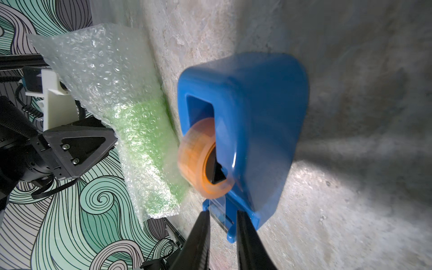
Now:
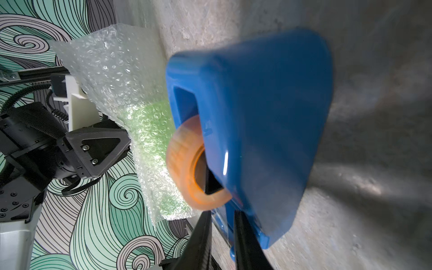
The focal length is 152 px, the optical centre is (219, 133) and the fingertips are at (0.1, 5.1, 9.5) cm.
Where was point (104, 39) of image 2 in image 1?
[91, 37]
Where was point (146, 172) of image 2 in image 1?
[133, 171]
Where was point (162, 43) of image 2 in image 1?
[151, 44]
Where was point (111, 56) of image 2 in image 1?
[99, 54]
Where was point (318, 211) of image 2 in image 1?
[296, 194]
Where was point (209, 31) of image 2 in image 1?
[205, 42]
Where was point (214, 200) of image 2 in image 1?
[219, 189]
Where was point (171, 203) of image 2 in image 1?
[158, 201]
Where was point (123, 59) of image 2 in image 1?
[112, 59]
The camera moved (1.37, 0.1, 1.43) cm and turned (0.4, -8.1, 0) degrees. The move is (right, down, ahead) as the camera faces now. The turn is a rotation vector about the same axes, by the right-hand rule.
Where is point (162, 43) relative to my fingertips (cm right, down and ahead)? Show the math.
Match in image 1: (151, 44)
Lens distortion: small
Corrected for the turn = (151, 44) rotated by (-0.4, 8.1, 0) degrees = (176, 50)
Shift in x = 176 - 162 = 14 px
Pixels from centre = 176 - 219 = -43 px
Depth = (focal length * move right - pixels from centre * move ahead) / shift = (152 * 1.37 - (-43) * 1.43) / 14 = (208.24 - (-61.49)) / 14 = 269.73 / 14 = 19.3 cm
Right of the camera: about -7.2 cm
Down from the camera: about -10.7 cm
From the fingertips = (right, down, depth) - fingertips = (-7.2, -10.7, 19.3) - (0.1, 5.1, 9.5) = (-7.3, -15.8, 9.8) cm
Between the fingers? no
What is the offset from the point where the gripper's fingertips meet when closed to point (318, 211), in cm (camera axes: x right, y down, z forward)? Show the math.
Match in image 1: (296, 194)
Lens distortion: small
Corrected for the turn = (296, 194) rotated by (-0.4, 8.1, 0) degrees = (326, 201)
Shift in y = 201 - 211 = -10 px
Pixels from centre = 201 - 133 = 68 px
Depth = (focal length * move down - pixels from centre * move ahead) / shift = (152 * 0.1 - 68 * 1.43) / (-10) = (15.2 - 97.24) / (-10) = -82.04 / (-10) = 8.2 cm
Right of the camera: about 5.4 cm
Down from the camera: about 3.9 cm
From the fingertips = (right, down, depth) - fingertips = (5.4, 3.9, 8.2) - (0.1, 5.1, 9.5) = (5.3, -1.2, -1.3) cm
Between the fingers? no
